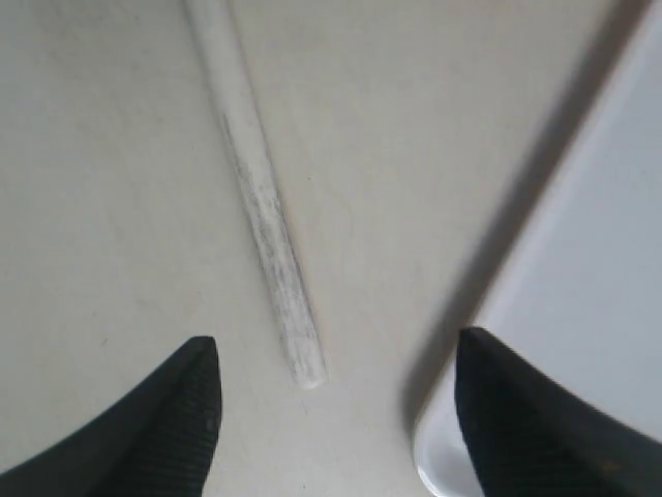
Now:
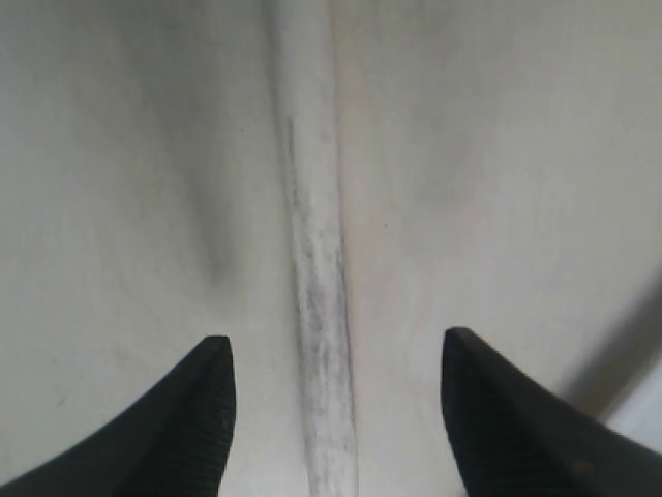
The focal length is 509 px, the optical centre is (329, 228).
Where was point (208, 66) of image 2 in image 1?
[164, 91]
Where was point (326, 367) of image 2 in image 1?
[283, 280]
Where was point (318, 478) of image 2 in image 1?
[293, 361]
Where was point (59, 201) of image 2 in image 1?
[82, 197]
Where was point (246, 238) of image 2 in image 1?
[212, 202]
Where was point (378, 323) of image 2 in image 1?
[315, 246]
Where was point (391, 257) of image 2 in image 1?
[314, 199]
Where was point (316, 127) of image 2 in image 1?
[244, 119]
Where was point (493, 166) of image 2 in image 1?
[371, 124]
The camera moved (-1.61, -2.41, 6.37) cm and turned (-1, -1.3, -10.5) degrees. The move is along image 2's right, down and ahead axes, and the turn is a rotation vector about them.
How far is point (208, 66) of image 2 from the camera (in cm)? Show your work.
Match in image 1: (164, 91)
Lens distortion: small
Corrected for the turn = (164, 91) rotated by (1, 1.3, 10.5) degrees = (204, 56)
Disparity in y = 56 - 66 = -10 px
Pixels from centre = 56 - 228 = -172 px
Depth = (focal length · move down - pixels from centre · move ahead) / disparity = (509 · (-2.41) - (-172) · 6.37) / (-10) = (-1226.69 - (-1095.64)) / (-10) = -131.05 / (-10) = 13.1 cm
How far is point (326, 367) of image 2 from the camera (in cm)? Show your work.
Match in image 1: (283, 280)
Lens distortion: small
Corrected for the turn = (283, 280) rotated by (1, 1.3, 10.5) degrees = (287, 263)
Disparity in y = 263 - 367 = -104 px
Pixels from centre = 263 - 228 = 35 px
Depth = (focal length · move down - pixels from centre · move ahead) / disparity = (509 · (-2.41) - 35 · 6.37) / (-104) = (-1226.69 - 222.95) / (-104) = -1449.64 / (-104) = 13.9 cm
